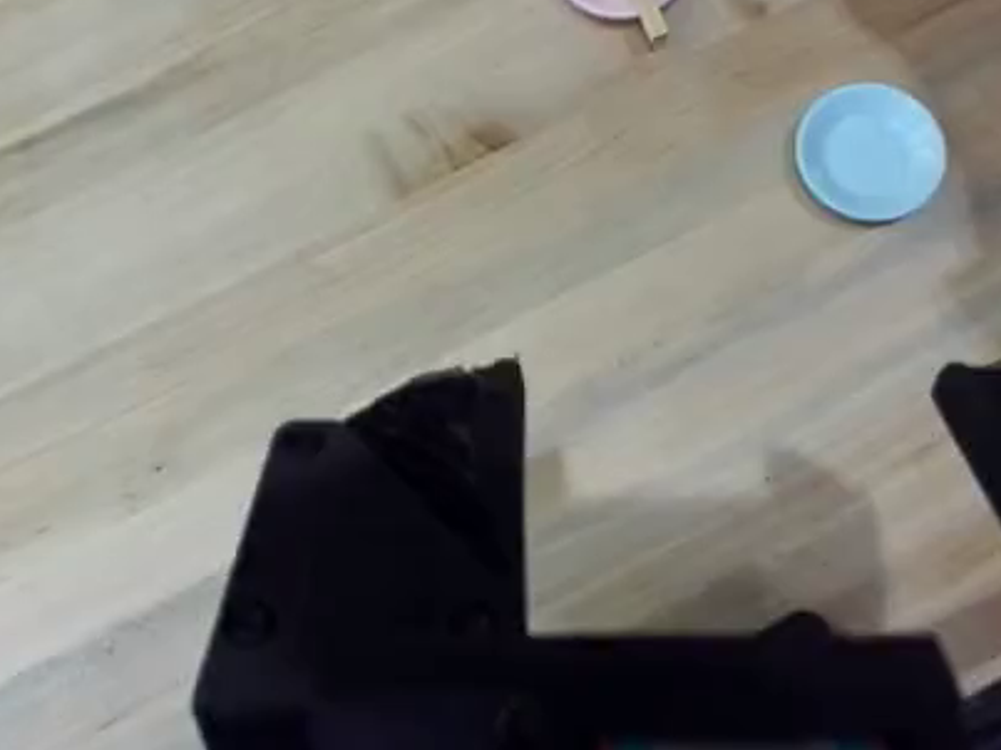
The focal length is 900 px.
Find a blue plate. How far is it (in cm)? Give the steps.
Pixel: (868, 142)
Opposite edges: (796, 152), (945, 152)
Span in pixels = 945 - 796 = 149 px
Actual span ≈ 7.9 cm
Distance = focal length · actual span / span in pixels = 900 · 7.9 / 149 = 47.7 cm
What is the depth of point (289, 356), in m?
0.49
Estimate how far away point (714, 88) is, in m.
0.51
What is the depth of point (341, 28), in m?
0.53
